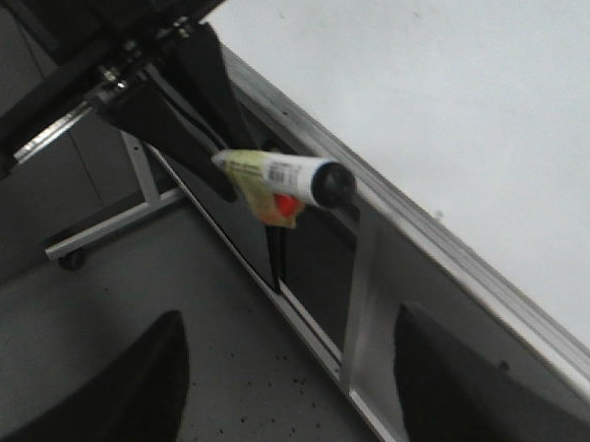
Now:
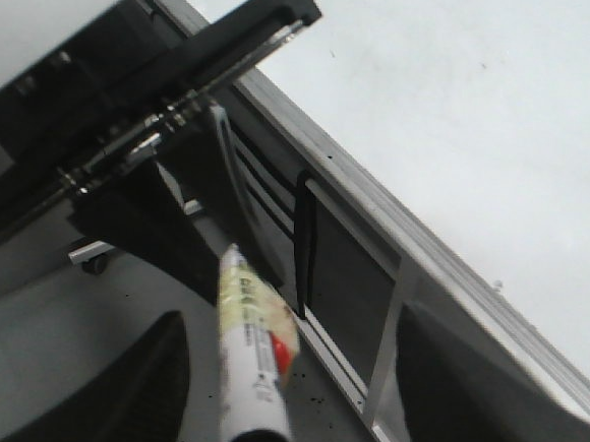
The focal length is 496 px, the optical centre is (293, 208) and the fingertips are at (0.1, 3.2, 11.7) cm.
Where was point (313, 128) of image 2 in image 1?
[268, 87]
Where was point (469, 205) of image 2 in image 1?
[411, 145]
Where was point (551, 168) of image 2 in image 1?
[479, 104]
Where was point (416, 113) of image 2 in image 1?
[361, 64]
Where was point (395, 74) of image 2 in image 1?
[339, 29]
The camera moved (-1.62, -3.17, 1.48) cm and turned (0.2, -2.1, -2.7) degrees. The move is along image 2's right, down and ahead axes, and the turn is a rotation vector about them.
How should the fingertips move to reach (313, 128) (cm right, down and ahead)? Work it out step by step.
Same point in image 1: (268, 87)
Lens distortion: small
With the camera's turn undone = (268, 87) rotated by (-0.2, 2.1, 2.7) degrees = (292, 88)
Parallax in y = 88 - 128 = -40 px
Pixels from centre = 88 - 208 = -120 px
Depth = (focal length * move down - pixels from centre * move ahead) / parallax = (496 * (-3.17) - (-120) * 1.48) / (-40) = (-1572.32 - (-177.6)) / (-40) = -1394.72 / (-40) = 34.9 cm
Right of the camera = (x - centre x) * depth / focal length = (313 - 293) * 34.9 / 496 = 1.4 cm
Down from the camera = (y - centre y) * depth / focal length = (128 - 208) * 34.9 / 496 = -5.6 cm
From the fingertips = (right, down, depth) - fingertips = (1.4, -5.6, 34.9) - (0.1, 3.2, 11.7) = (1.3, -8.8, 23.2) cm
Is that point where the fingertips would close? no
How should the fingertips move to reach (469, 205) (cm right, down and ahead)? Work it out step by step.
Same point in image 1: (411, 145)
Lens distortion: small
With the camera's turn undone = (411, 145) rotated by (-0.2, 2.1, 2.7) degrees = (433, 152)
Parallax in y = 152 - 205 = -53 px
Pixels from centre = 152 - 208 = -56 px
Depth = (focal length * move down - pixels from centre * move ahead) / parallax = (496 * (-3.17) - (-56) * 1.48) / (-53) = (-1572.32 - (-82.88)) / (-53) = -1489.44 / (-53) = 28.1 cm
Right of the camera = (x - centre x) * depth / focal length = (469 - 293) * 28.1 / 496 = 10.0 cm
Down from the camera = (y - centre y) * depth / focal length = (205 - 208) * 28.1 / 496 = -0.2 cm
From the fingertips = (right, down, depth) - fingertips = (10.0, -0.2, 28.1) - (0.1, 3.2, 11.7) = (9.9, -3.4, 16.4) cm
Is that point where the fingertips would close? no
